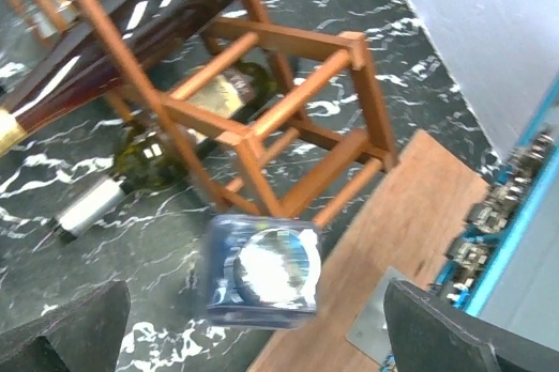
**Question:** Figure out the distance from the fingertips to the bottle at (x=177, y=1). I need it in centimeters. Roughly is fine. Spell it out.
**Answer:** Thirty-two centimetres.

